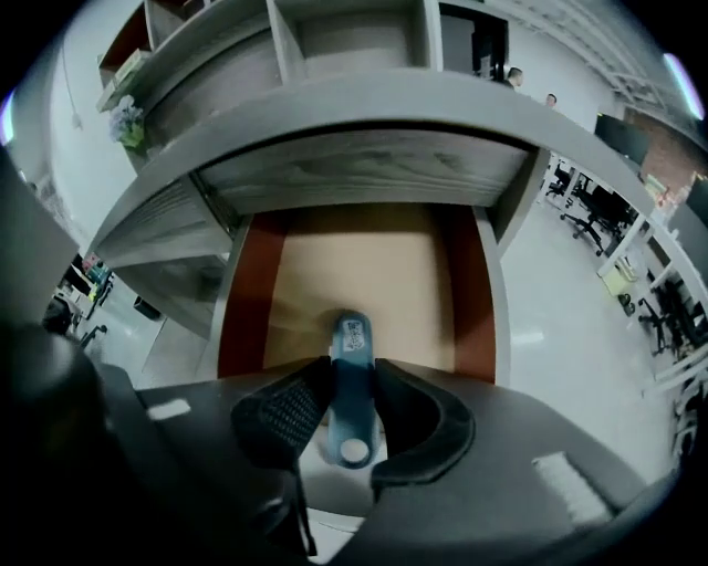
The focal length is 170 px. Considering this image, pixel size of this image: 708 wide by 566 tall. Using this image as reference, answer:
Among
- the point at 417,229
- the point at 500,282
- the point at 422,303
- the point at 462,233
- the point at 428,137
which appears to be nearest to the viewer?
the point at 428,137

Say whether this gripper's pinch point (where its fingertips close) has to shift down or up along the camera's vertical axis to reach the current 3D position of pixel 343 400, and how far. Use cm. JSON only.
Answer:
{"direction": "down", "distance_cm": 3.2}

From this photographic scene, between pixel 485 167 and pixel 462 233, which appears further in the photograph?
pixel 462 233

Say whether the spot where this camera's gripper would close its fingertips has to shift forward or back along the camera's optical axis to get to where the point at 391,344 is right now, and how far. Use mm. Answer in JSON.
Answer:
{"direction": "forward", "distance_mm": 26}

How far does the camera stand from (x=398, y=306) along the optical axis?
14.1 centimetres

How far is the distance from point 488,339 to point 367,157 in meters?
0.125

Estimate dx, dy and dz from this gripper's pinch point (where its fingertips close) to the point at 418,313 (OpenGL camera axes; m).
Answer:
(0.064, 0.020, -0.031)

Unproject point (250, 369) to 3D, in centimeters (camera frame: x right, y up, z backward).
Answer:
(-8.7, -8.1, -11.9)

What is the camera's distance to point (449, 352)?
124 mm

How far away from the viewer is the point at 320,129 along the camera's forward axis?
2.49 inches

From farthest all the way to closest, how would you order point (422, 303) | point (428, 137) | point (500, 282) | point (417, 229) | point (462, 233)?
point (417, 229) → point (422, 303) → point (462, 233) → point (500, 282) → point (428, 137)

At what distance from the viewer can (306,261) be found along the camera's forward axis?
165 mm

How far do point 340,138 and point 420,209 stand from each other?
0.130 m

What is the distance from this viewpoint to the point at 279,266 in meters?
0.167

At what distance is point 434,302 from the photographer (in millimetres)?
138

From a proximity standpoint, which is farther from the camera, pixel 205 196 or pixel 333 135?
pixel 205 196

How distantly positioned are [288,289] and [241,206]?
0.085 m

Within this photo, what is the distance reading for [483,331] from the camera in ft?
0.286

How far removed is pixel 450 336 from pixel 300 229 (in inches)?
7.24

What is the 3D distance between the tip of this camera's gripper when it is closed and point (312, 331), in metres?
0.047

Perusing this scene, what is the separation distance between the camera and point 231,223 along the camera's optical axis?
11.3 cm

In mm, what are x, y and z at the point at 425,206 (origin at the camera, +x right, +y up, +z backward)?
(80, 77, -170)

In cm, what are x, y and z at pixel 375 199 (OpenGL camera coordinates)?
(1.5, 5.1, -10.6)

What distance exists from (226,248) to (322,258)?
8.8cm

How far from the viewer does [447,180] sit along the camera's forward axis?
0.084 metres

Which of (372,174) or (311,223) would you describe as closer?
(372,174)

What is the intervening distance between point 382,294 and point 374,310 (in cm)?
1.5
